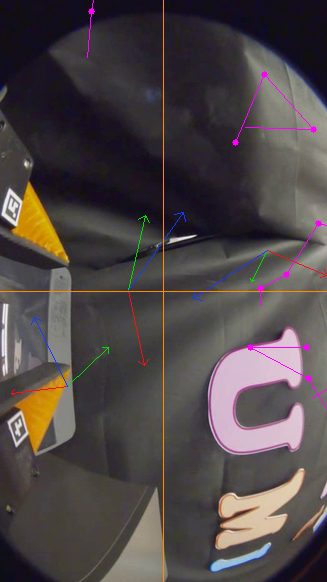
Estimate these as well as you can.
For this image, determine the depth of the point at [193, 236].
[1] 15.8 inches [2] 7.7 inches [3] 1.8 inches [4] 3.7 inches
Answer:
1
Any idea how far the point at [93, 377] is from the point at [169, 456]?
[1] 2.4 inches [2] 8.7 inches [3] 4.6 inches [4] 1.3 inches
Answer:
2
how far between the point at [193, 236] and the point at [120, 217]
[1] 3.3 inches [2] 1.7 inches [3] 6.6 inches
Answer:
3
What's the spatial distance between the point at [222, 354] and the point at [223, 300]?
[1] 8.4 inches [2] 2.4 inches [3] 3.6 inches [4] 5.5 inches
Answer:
3
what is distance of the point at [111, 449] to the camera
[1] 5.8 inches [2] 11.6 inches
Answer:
2
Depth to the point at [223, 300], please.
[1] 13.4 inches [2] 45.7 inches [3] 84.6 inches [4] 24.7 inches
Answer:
1
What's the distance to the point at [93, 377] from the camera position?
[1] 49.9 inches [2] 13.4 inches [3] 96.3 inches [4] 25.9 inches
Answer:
2
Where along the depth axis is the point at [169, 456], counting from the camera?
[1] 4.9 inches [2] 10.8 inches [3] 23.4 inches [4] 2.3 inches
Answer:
2
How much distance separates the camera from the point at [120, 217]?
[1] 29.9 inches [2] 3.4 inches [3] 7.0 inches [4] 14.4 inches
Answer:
4
